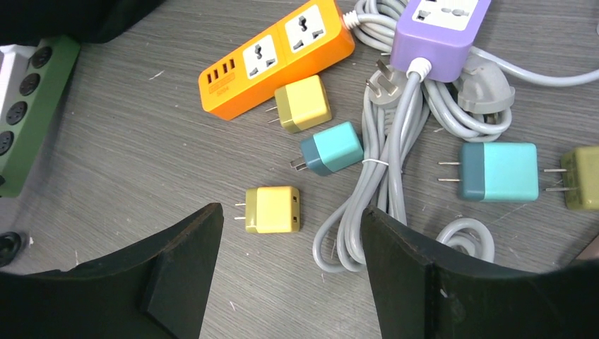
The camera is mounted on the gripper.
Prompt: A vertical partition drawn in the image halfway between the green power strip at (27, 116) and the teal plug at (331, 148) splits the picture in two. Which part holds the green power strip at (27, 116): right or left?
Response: Left.

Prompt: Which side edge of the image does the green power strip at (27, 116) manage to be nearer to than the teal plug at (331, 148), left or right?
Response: Left.

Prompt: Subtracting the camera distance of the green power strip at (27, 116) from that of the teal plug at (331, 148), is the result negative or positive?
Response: Negative.

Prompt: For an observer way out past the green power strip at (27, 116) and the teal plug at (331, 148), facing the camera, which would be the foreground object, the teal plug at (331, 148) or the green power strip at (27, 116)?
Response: The green power strip.

